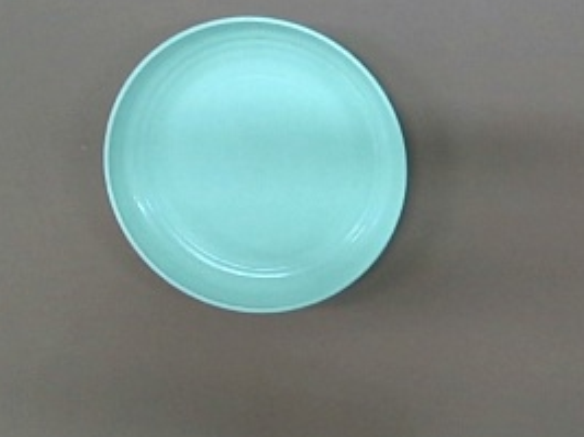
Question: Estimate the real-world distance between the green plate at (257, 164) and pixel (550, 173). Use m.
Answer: 0.196 meters

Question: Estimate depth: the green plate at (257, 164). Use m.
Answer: 0.573 meters

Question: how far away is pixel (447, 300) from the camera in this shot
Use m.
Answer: 0.589 meters

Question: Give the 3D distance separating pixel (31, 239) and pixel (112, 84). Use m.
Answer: 0.129 meters

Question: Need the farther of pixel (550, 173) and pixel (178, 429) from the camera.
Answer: pixel (178, 429)

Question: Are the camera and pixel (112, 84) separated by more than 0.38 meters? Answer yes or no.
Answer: yes

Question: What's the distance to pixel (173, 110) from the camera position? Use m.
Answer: 0.568 meters

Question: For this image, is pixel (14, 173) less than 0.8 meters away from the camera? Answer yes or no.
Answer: yes

